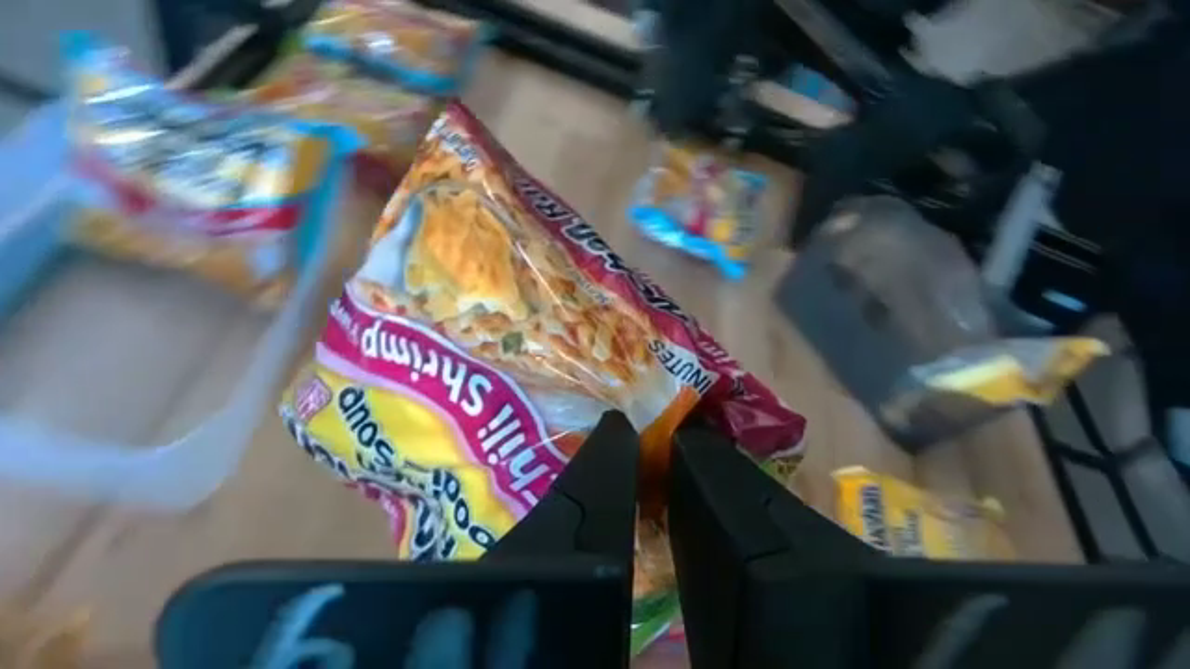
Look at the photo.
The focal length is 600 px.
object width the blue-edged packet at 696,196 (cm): 11.1
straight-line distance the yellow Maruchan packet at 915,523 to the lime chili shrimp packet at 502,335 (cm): 36.0
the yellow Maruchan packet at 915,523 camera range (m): 0.380
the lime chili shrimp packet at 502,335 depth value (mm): 120
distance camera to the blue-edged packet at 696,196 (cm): 51.6
